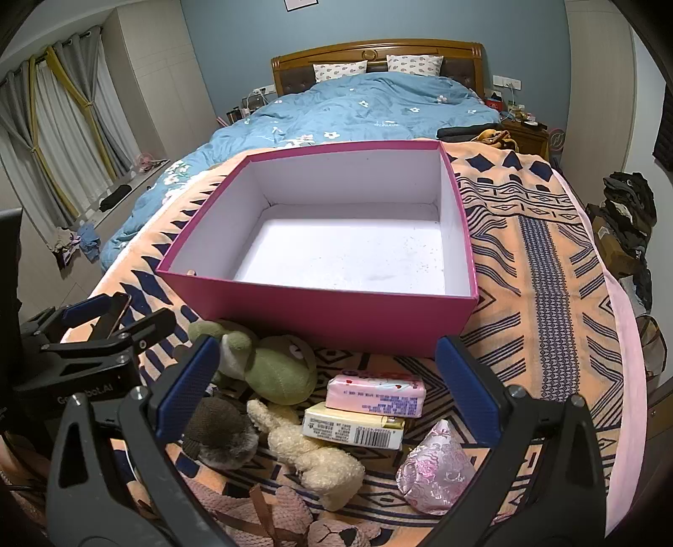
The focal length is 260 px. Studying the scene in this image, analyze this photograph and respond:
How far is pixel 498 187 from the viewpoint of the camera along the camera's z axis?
36.0 cm

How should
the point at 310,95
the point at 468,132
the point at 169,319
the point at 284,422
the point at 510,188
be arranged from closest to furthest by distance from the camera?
the point at 169,319, the point at 284,422, the point at 510,188, the point at 468,132, the point at 310,95

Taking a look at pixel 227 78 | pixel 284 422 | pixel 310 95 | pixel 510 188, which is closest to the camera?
pixel 284 422

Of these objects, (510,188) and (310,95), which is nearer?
(510,188)

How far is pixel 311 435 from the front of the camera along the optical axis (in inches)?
6.38

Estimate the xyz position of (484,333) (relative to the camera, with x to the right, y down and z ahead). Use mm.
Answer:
(163, 71, 224)

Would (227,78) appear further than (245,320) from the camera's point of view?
Yes

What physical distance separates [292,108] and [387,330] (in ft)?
5.560

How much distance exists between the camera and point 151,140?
6.276ft

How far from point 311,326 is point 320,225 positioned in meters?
0.193

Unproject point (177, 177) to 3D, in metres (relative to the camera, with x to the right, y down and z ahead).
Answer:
(-0.703, -0.412, 1.031)

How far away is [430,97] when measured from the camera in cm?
124.6

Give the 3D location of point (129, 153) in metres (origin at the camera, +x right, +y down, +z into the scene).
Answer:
(-2.016, -1.135, 1.904)

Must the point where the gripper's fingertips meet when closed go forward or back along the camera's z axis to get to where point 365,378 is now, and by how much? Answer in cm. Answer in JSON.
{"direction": "forward", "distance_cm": 5.3}

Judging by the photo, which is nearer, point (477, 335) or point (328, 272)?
point (477, 335)

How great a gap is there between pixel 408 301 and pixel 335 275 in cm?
16.0

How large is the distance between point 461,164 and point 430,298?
1.302 ft

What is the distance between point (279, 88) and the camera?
6.375 feet

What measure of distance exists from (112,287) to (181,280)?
0.361m

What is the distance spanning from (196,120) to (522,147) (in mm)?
3030

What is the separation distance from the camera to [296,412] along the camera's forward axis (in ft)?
0.691

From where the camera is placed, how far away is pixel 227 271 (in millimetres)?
350

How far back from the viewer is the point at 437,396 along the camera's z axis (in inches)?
7.82

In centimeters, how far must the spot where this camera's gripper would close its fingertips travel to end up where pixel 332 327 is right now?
8.6

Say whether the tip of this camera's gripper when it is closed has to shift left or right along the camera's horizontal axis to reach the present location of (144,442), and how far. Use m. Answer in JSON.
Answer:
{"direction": "left", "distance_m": 0.049}

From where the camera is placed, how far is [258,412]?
0.608 ft

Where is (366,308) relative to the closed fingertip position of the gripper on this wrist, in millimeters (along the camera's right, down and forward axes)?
(27, -6, 48)
